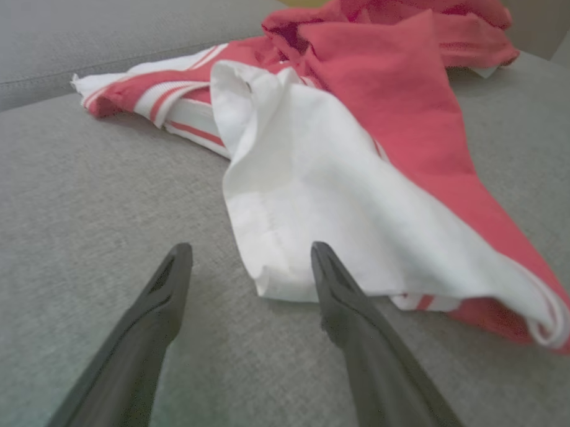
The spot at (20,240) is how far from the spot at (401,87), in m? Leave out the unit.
0.191

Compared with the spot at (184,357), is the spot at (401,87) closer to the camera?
no

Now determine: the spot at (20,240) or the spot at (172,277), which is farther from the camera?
spot at (20,240)

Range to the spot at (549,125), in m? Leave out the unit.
0.240

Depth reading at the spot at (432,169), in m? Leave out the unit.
0.157

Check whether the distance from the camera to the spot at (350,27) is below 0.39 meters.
yes

